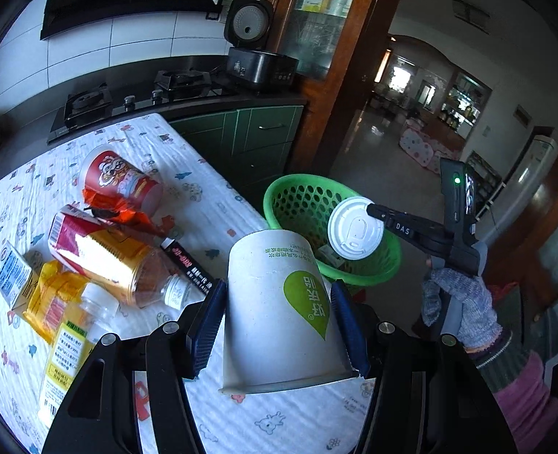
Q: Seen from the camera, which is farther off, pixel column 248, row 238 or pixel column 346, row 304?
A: pixel column 248, row 238
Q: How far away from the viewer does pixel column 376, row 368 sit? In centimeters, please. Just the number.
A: 6.1
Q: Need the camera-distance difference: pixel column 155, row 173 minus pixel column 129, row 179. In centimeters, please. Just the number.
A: 10.9
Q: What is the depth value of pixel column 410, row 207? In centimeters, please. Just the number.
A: 206.0
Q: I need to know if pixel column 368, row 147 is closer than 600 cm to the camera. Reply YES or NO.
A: YES
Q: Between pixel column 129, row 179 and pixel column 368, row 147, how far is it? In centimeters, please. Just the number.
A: 319.4
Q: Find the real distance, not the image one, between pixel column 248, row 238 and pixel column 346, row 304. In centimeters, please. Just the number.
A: 6.3
